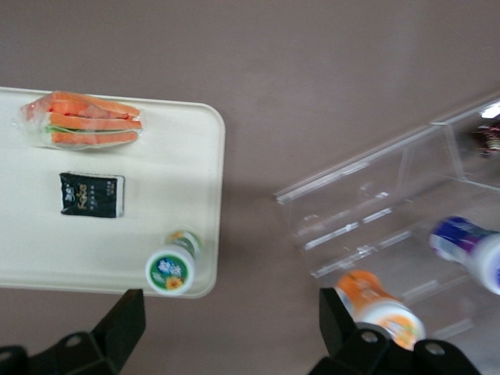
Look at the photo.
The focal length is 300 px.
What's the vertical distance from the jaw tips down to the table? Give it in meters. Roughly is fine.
0.27 m
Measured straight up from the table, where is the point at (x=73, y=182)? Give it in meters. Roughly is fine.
0.03 m
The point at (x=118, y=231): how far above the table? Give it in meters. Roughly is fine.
0.00 m
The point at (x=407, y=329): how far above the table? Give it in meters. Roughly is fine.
0.17 m
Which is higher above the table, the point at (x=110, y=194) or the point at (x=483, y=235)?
the point at (x=483, y=235)
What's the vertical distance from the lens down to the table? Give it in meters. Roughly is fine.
0.41 m
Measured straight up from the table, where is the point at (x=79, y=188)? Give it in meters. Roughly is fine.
0.03 m
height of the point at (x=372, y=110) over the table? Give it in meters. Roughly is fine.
0.00 m
